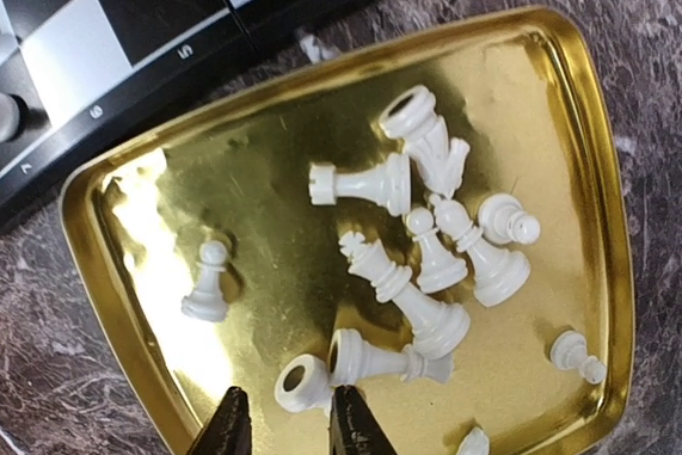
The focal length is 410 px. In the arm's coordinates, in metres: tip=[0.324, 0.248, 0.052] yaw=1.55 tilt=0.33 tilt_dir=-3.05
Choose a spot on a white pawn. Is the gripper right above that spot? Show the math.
White pawn: pixel (444, 270)
Where the gripper would land: (295, 341)
Gap right in the picture ≈ 0.043 m
Gap up in the picture ≈ 0.028 m
Picture right, in the arm's axes = (cos(yaw), sin(yaw)) = (cos(1.55), sin(1.55)) = (0.021, 1.000)
Picture up, in the arm's axes = (-sin(yaw), cos(yaw)) = (-1.000, 0.021)
Move = gap right * picture right + gap up * picture up = 0.043 * (0.021, 1.000) + 0.028 * (-1.000, 0.021) = (-0.027, 0.044) m
Goal = tip + move = (0.324, 0.248) + (-0.027, 0.044) = (0.297, 0.292) m
Distance to move = sqrt((-0.027)^2 + 0.044^2) = 0.052 m
Lined up (within 0.02 m)? 0.052 >= 0.02, so no
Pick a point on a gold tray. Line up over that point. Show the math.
Gold tray: pixel (221, 171)
Where the gripper would land: (295, 341)
Gap right in the picture ≈ -0.022 m
Gap up in the picture ≈ 0.056 m
Picture right, in the arm's axes = (cos(yaw), sin(yaw)) = (cos(1.55), sin(1.55)) = (0.021, 1.000)
Picture up, in the arm's axes = (-sin(yaw), cos(yaw)) = (-1.000, 0.021)
Move = gap right * picture right + gap up * picture up = -0.022 * (0.021, 1.000) + 0.056 * (-1.000, 0.021) = (-0.056, -0.021) m
Goal = tip + move = (0.324, 0.248) + (-0.056, -0.021) = (0.268, 0.227) m
Distance to move = sqrt((-0.056)^2 + (-0.021)^2) = 0.060 m
Lined up to begin with (within 0.02 m)? 0.060 >= 0.02, so no
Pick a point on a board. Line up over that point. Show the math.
Board: pixel (117, 10)
Where the gripper would land: (295, 341)
Gap right in the picture ≈ -0.050 m
Gap up in the picture ≈ 0.105 m
Picture right, in the arm's axes = (cos(yaw), sin(yaw)) = (cos(1.55), sin(1.55)) = (0.021, 1.000)
Picture up, in the arm's axes = (-sin(yaw), cos(yaw)) = (-1.000, 0.021)
Move = gap right * picture right + gap up * picture up = -0.050 * (0.021, 1.000) + 0.105 * (-1.000, 0.021) = (-0.106, -0.048) m
Goal = tip + move = (0.324, 0.248) + (-0.106, -0.048) = (0.218, 0.200) m
Distance to move = sqrt((-0.106)^2 + (-0.048)^2) = 0.116 m
Lined up to begin with (within 0.02 m)? 0.116 >= 0.02, so no
